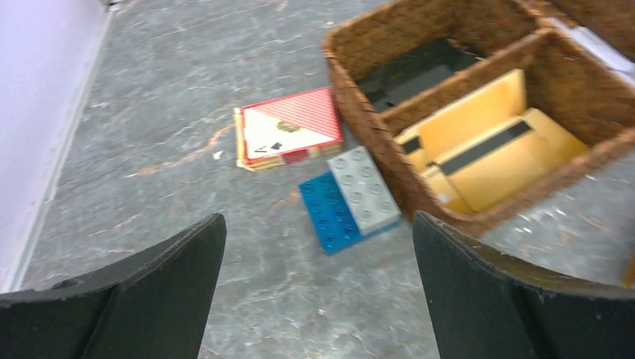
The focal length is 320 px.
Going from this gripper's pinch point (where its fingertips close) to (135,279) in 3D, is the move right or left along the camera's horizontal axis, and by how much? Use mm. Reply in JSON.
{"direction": "left", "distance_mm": 43}

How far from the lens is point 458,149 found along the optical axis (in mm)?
270

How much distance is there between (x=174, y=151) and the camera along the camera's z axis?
0.340 meters

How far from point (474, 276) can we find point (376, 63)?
0.277 metres

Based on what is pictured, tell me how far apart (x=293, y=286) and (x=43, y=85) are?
432mm

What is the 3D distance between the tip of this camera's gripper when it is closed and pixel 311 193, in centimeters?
12.5

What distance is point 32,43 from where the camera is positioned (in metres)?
0.411

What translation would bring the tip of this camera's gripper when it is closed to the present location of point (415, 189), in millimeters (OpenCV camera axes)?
(64, -12, 69)

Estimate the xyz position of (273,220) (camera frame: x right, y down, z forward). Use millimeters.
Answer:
(-44, 36, 291)

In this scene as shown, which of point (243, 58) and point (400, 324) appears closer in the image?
point (400, 324)

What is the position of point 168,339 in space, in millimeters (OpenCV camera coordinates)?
(-45, 46, 93)

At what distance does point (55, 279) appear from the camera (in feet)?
0.984

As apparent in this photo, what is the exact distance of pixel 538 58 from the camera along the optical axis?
0.255m

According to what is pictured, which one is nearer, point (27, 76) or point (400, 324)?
point (400, 324)

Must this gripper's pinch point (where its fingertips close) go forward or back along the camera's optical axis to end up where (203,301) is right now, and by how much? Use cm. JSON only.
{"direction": "back", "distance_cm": 3.0}

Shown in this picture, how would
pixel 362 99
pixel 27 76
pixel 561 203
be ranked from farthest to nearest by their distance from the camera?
1. pixel 27 76
2. pixel 561 203
3. pixel 362 99

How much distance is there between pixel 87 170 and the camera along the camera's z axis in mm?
348

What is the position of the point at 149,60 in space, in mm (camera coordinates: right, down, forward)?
(-218, -151, 404)

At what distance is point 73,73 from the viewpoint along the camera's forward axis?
1.519ft

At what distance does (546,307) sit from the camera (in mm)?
61

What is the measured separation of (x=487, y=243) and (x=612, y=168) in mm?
123

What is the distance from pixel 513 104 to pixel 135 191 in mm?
364

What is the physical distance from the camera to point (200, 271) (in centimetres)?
11.7

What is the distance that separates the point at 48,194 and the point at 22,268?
0.255 ft

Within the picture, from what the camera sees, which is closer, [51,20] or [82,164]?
[82,164]

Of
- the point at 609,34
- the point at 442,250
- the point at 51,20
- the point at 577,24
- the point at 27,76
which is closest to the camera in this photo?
the point at 442,250
